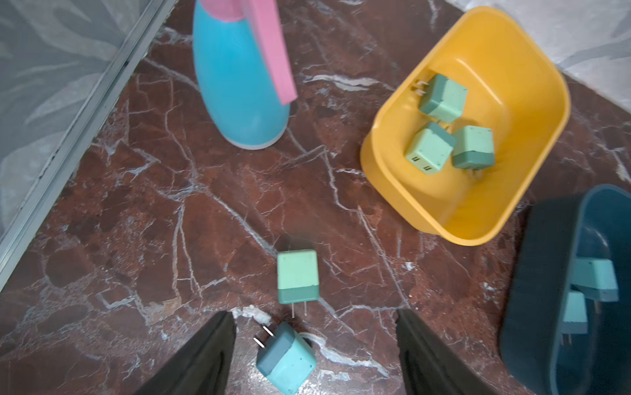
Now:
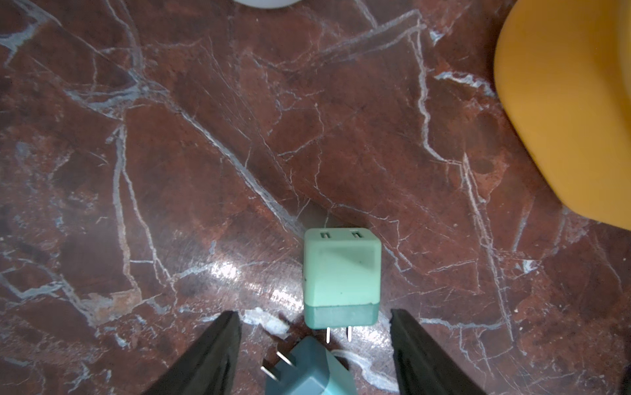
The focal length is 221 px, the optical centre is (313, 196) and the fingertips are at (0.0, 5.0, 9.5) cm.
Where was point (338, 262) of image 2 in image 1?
[294, 262]
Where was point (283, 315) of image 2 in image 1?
[267, 309]
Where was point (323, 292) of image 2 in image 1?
[286, 280]
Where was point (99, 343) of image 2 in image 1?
[150, 338]
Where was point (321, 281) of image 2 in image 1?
[285, 274]
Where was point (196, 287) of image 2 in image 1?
[214, 293]
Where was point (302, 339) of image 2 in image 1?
[278, 325]
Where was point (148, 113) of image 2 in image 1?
[196, 198]
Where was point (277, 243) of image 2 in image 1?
[262, 262]
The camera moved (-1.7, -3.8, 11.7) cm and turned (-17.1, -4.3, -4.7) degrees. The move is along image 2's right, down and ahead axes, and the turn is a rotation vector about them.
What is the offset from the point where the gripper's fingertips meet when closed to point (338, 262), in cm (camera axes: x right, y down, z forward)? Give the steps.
Match in image 1: (294, 262)
Lens distortion: small
Without the rotation = (294, 262) rotated by (17.1, 4.3, 4.7) degrees = (309, 193)
Parallax in y = 193 - 262 = -69 px
Pixels from centre = 193 - 196 = -3 px
Depth = (focal length * move down - pixels from centre * move ahead) / parallax = (221 * (-3.8) - (-3) * 11.7) / (-69) = (-839.8 - (-35.1)) / (-69) = -804.7 / (-69) = 11.7 cm
Right of the camera: about 1.3 cm
Down from the camera: about 3.3 cm
From the fingertips = (right, down, depth) - fingertips = (1.3, 3.3, 11.7) - (0.0, 5.0, 9.5) = (1.3, -1.7, 2.2) cm
Would closing now pinch that exact spot? no
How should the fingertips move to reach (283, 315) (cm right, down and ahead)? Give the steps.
Match in image 1: (267, 309)
Lens distortion: small
Without the rotation = (267, 309) rotated by (17.1, 4.3, 4.7) degrees = (282, 231)
Parallax in y = 231 - 315 = -84 px
Pixels from centre = 231 - 196 = 35 px
Depth = (focal length * move down - pixels from centre * move ahead) / parallax = (221 * (-3.8) - 35 * 11.7) / (-84) = (-839.8 - 409.5) / (-84) = -1249.3 / (-84) = 14.9 cm
Right of the camera: about -2.0 cm
Down from the camera: about 7.5 cm
From the fingertips = (right, down, depth) - fingertips = (-2.0, 7.5, 14.9) - (0.0, 5.0, 9.5) = (-2.0, 2.5, 5.4) cm
Would closing now pinch that exact spot? no
